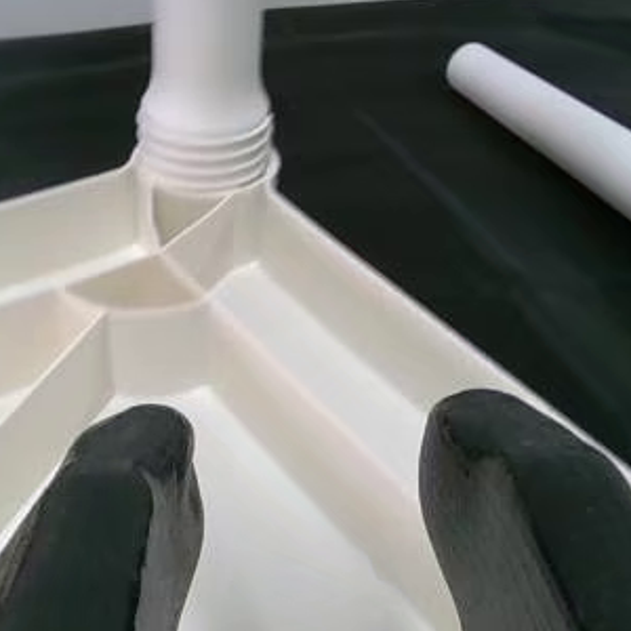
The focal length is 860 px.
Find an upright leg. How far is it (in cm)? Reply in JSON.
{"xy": [202, 1], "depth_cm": 25.0}
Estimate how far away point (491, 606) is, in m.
0.080
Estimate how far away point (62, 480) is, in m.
0.076
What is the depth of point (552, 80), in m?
0.501
